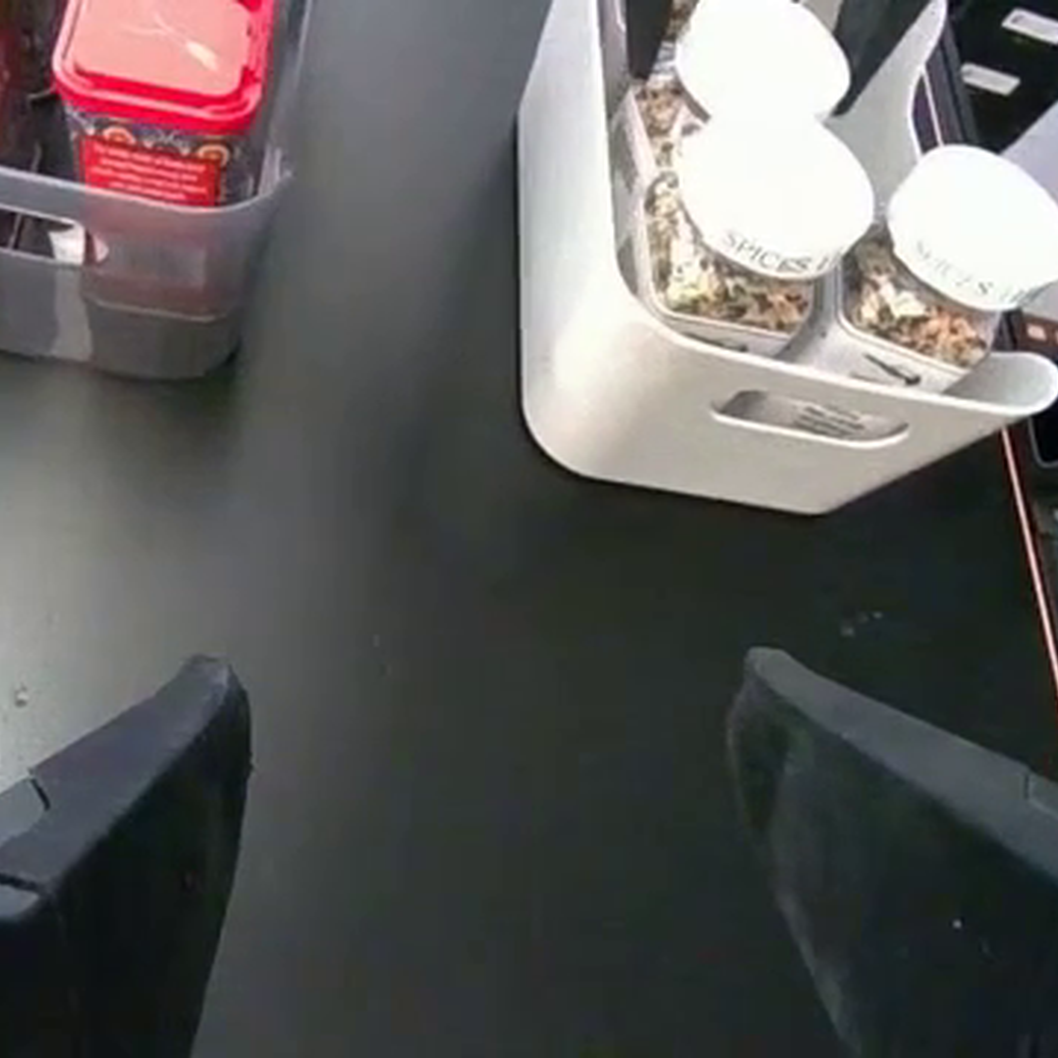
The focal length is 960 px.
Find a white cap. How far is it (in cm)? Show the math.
Position in the image: (974, 221)
Edges: (906, 181), (1055, 280)
Size in pixels = √((1055 − 906)² + (280 − 181)²) = 179 px
True size ≈ 4.4 cm
Depth = focal length × true size ÷ size in pixels = 960 × 4.4 ÷ 179 = 23.6 cm
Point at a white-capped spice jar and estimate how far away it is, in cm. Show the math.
Position in the image: (759, 207)
Edges: (679, 331), (812, 120)
Size in pixels = √((812 − 679)² + (331 − 120)²) = 249 px
True size ≈ 6.0 cm
Depth = focal length × true size ÷ size in pixels = 960 × 6.0 ÷ 249 = 23.1 cm
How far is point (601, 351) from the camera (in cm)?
25.8
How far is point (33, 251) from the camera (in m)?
0.230
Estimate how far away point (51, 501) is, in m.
0.264
